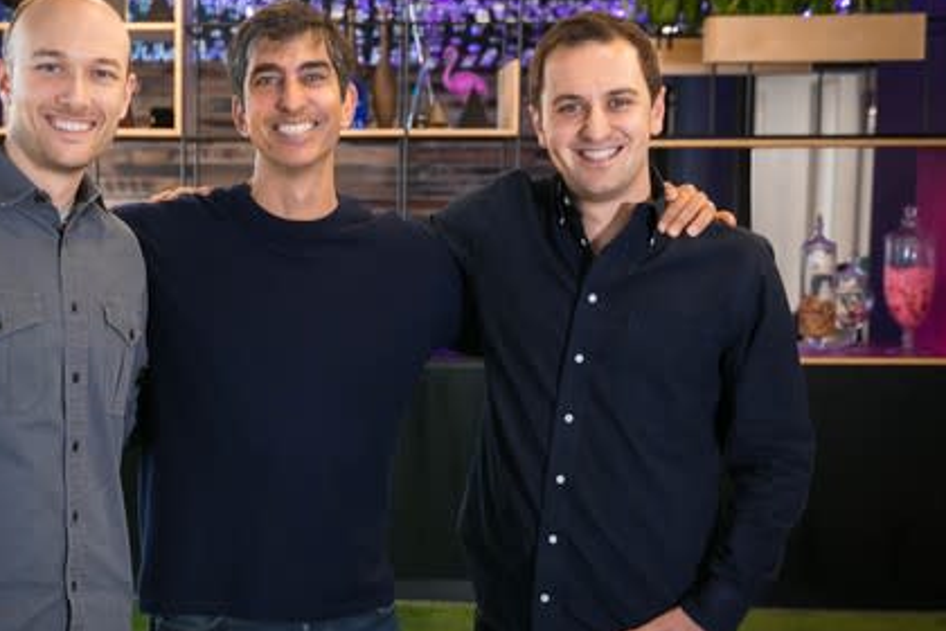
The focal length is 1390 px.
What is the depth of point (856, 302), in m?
4.945
